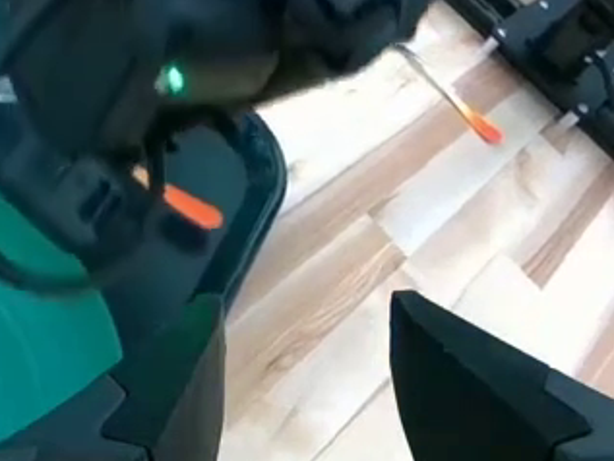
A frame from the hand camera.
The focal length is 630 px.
I'd like the distance from the camera to the spot at pixel (x=543, y=202).
(A) 564 mm
(B) 368 mm
(A)
I'd like the distance from the camera to the spot at pixel (x=465, y=41).
(A) 644 mm
(B) 314 mm
(A)
Camera distance of the spot at pixel (x=217, y=88)?
(A) 18 mm
(B) 85 mm
(C) 182 mm
(D) 39 mm
(C)
Estimate how far from the lens the spot at pixel (x=314, y=8) is.
(A) 363 mm
(B) 119 mm
(C) 250 mm
(D) 173 mm
(D)
Let me know the depth of the spot at pixel (x=347, y=334).
(A) 267 mm
(B) 407 mm
(B)
